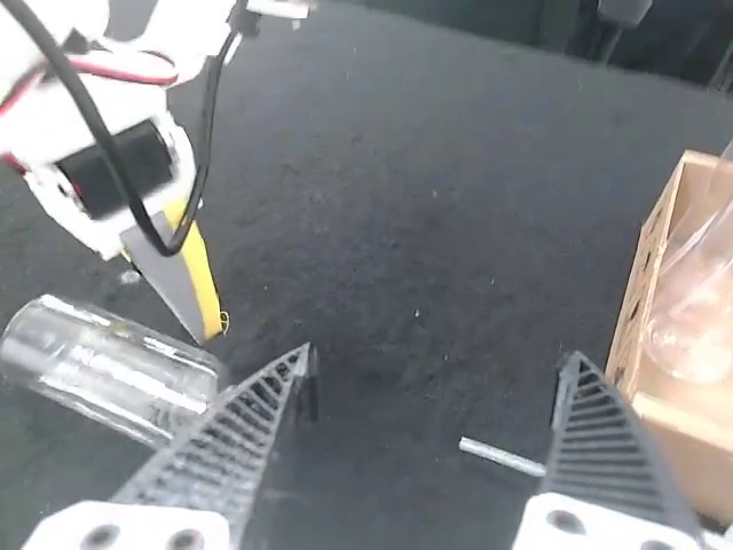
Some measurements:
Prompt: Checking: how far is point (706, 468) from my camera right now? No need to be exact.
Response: Its depth is about 180 mm.

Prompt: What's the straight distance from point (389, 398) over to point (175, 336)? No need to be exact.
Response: Estimated: 112 mm.

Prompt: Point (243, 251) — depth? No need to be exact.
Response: 282 mm or so.

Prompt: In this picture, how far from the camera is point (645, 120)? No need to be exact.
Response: That's 342 mm.

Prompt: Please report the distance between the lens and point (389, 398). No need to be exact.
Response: Looks like 227 mm.

